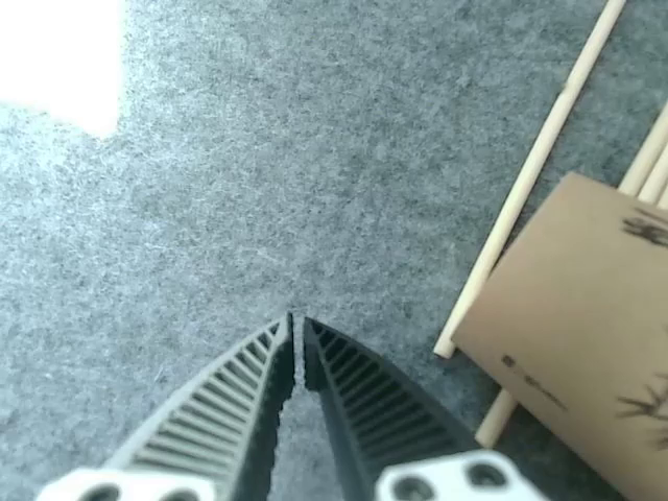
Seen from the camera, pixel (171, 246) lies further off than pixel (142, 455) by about 3.2 in.
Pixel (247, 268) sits 6.3 in from the camera.
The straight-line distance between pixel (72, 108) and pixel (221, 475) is 6.3 in.
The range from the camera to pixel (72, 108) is 7.2 in.
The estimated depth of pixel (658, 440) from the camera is 3.4 in.
